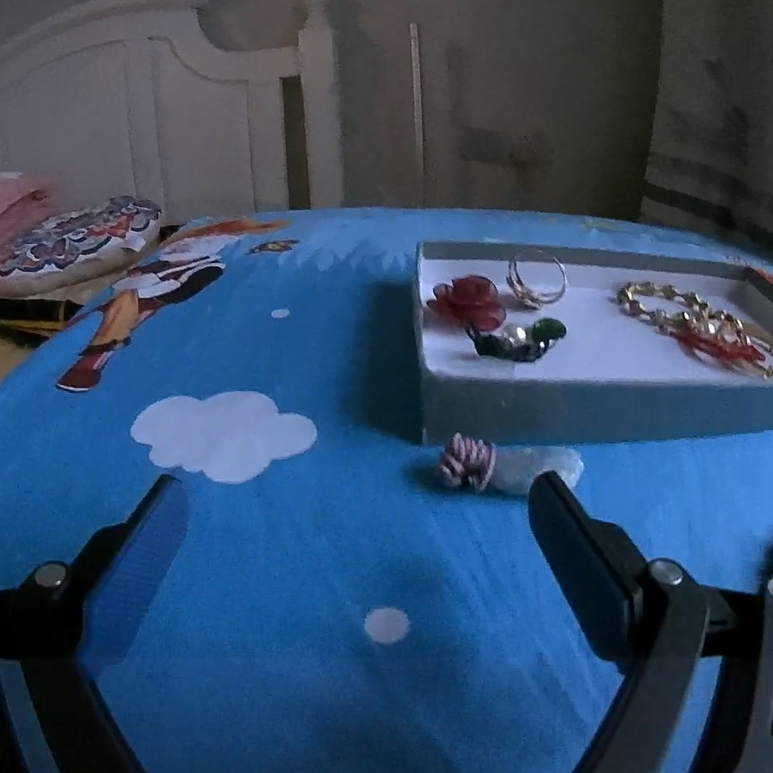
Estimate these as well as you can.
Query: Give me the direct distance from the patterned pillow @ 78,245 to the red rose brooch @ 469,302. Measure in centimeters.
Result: 67.9 cm
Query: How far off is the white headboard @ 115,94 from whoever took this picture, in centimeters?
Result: 87.7 cm
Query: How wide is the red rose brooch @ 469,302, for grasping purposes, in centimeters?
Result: 4.4 cm
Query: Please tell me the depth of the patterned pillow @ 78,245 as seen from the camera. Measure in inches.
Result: 25.4 in
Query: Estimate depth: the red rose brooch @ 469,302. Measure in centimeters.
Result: 25.1 cm
